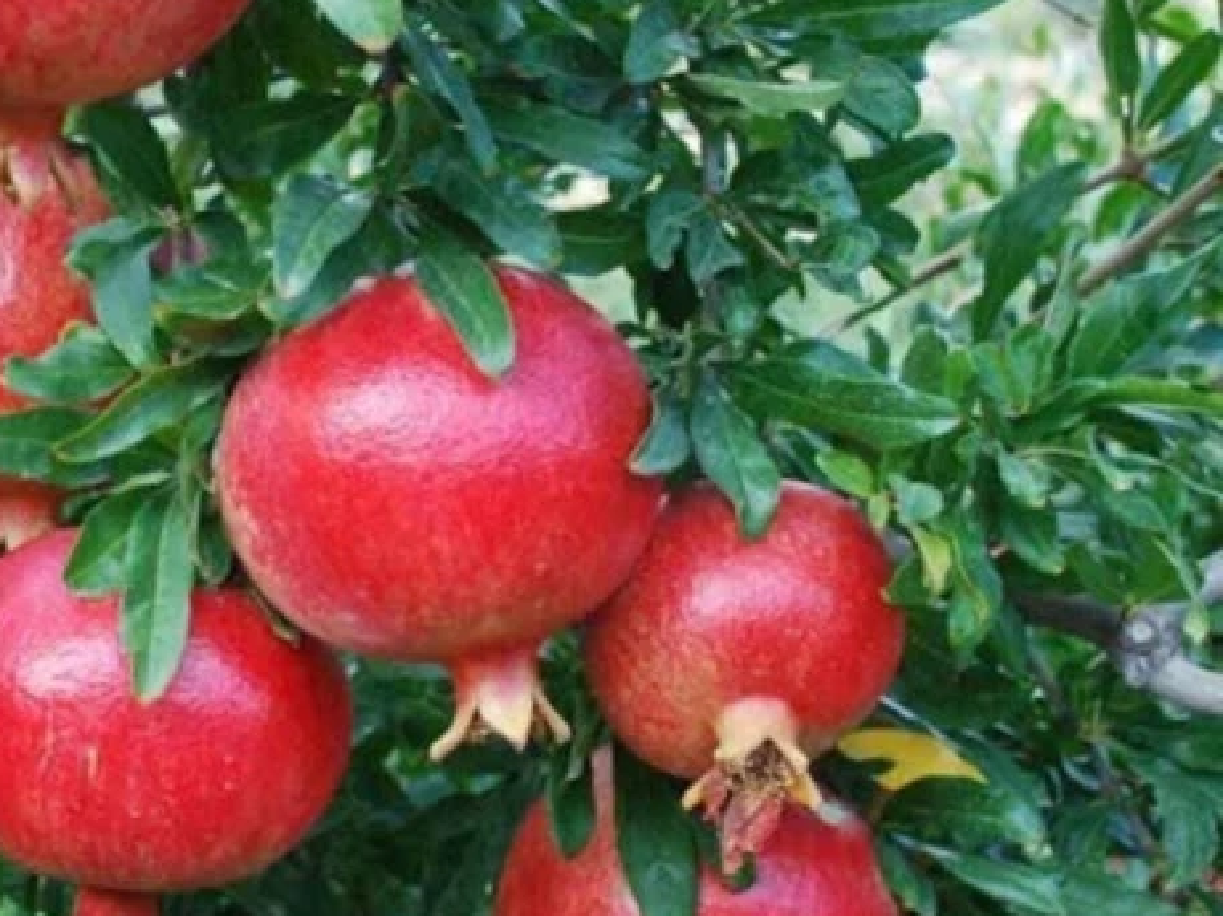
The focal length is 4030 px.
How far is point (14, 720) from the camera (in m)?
0.80
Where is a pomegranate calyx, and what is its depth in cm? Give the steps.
Pixel: (752, 779)
Edge pixels: (728, 874), (773, 699)
Apparent size = sqrt((773 - 728)^2 + (874 - 699)^2) = 181 px
Real size ≈ 3.5 cm
Distance from the camera = focal length * real size / apparent size = 4030 * 3.5 / 181 = 77.9 cm
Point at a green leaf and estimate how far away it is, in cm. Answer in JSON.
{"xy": [892, 3], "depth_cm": 87.1}
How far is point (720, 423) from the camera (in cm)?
79.4
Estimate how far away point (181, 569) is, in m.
0.79
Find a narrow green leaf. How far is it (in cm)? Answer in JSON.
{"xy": [659, 858], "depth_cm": 82.6}
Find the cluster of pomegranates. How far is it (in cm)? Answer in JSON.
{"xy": [311, 455], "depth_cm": 74.7}
